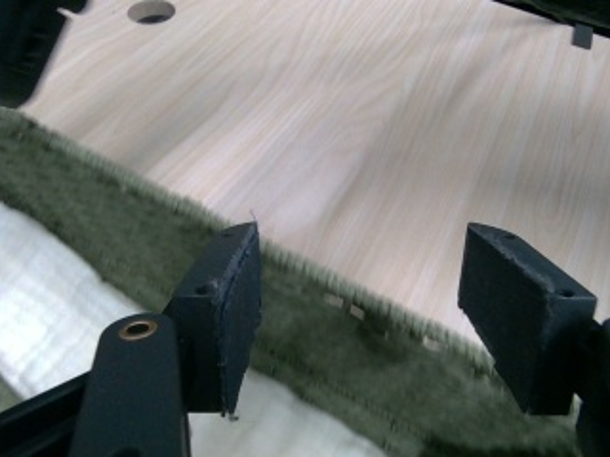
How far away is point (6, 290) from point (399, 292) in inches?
9.63

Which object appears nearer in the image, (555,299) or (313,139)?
(555,299)

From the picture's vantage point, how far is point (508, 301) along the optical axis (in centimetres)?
8.2

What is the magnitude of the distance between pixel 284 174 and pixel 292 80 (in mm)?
118

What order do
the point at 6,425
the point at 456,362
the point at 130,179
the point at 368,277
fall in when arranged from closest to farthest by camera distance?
the point at 6,425 < the point at 456,362 < the point at 130,179 < the point at 368,277

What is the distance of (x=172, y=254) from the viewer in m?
0.201

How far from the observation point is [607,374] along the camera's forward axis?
2.41 inches

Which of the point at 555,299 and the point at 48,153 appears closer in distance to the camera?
the point at 555,299

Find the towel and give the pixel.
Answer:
(27, 277)

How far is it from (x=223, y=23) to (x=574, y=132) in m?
0.373

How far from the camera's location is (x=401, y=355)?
6.28 inches

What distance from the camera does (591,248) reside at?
0.309m

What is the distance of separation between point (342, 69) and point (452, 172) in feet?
0.519

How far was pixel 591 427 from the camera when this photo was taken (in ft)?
0.213

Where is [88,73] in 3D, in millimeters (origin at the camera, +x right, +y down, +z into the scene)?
(-201, -145, 395)

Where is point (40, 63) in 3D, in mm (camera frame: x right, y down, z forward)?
(-123, -77, 199)

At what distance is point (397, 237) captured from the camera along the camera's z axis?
0.308 meters

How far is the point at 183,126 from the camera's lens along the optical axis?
1.184ft
